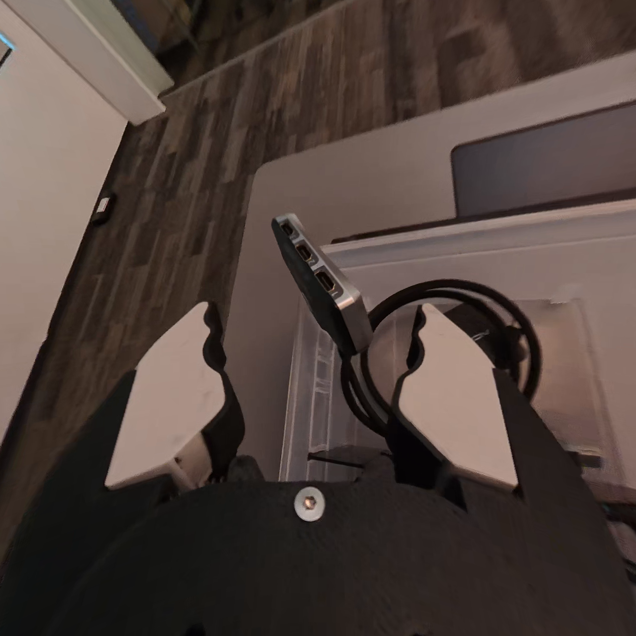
Query: Distance of pixel (630, 177) from the lens? Answer in a sentence.
Result: The camera sees pixel (630, 177) at a depth of 0.225 metres.
Query: Which has the lower depth value, pixel (357, 232) or pixel (210, 170)? Answer in a sentence.
Result: Between pixel (357, 232) and pixel (210, 170), the one closer to the camera is pixel (357, 232).
Query: Give the depth of pixel (616, 290) relative to the camera. Answer in a sentence.
Result: Pixel (616, 290) is at a depth of 0.205 metres.
Query: I'd like the distance from the camera to pixel (350, 193). Answer in a sentence.
Result: The z-distance from the camera to pixel (350, 193) is 0.333 metres.
